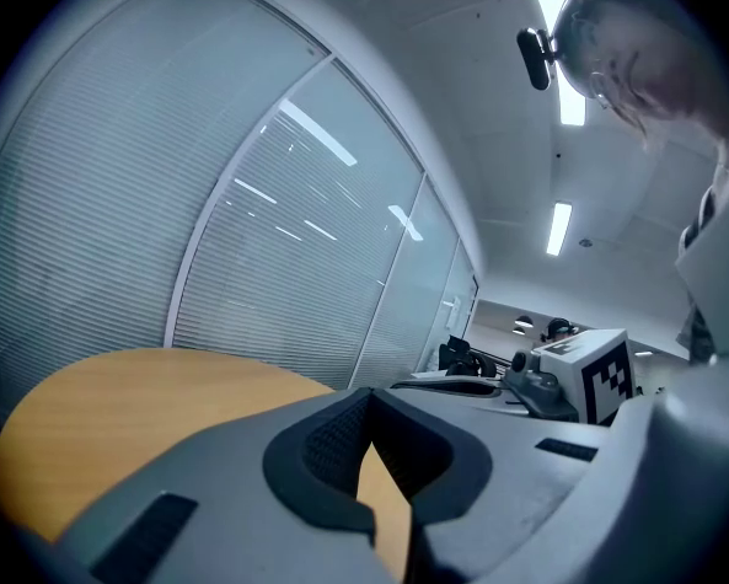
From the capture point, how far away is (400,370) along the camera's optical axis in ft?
5.761

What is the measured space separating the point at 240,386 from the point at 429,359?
222.7 centimetres

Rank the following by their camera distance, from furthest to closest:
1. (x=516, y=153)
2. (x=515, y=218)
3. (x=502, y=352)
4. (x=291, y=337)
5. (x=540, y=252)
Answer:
(x=502, y=352) → (x=540, y=252) → (x=515, y=218) → (x=516, y=153) → (x=291, y=337)

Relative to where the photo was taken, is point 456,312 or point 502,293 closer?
point 456,312

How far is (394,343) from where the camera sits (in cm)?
155.4

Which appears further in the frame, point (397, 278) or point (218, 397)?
point (397, 278)

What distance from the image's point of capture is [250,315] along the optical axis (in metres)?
0.738

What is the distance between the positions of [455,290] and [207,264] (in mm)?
2574

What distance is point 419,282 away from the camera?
5.371 ft

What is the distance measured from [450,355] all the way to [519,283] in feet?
7.891

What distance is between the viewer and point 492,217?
2622 mm

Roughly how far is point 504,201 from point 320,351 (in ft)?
10.612

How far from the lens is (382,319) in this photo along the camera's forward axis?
1366 millimetres

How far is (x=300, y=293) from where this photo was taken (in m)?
0.887

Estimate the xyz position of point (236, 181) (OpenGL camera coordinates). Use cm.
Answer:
(-49.2, 42.8, -58.2)

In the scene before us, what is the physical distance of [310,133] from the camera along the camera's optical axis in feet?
2.336

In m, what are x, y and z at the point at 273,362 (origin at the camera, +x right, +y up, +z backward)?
(-0.456, -0.346, -0.844)

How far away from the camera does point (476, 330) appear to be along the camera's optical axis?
4.214 meters

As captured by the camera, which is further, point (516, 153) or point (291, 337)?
point (516, 153)

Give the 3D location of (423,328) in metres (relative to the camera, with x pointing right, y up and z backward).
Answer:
(0.630, -0.394, -1.903)

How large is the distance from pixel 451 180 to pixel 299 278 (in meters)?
1.850

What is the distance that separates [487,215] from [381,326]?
280.0 cm

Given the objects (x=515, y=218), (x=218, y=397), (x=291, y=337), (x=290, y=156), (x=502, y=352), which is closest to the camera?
(x=218, y=397)
